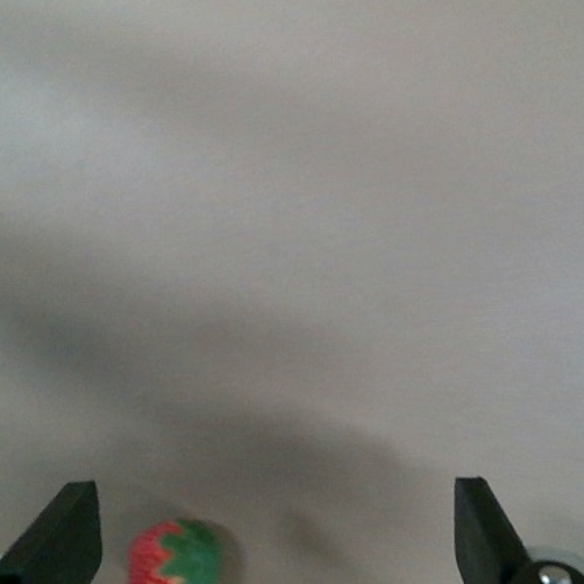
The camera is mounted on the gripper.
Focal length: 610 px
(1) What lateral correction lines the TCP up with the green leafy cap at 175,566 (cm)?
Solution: 4.0 cm to the left or so.
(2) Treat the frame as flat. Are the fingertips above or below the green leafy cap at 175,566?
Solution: The fingertips appear above the green leafy cap at 175,566 in the frame.
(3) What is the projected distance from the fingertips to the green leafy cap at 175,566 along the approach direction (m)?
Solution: That'd be 0.046 m.
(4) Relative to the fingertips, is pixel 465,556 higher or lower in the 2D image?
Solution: Pixel 465,556 is lower in the 2D image.
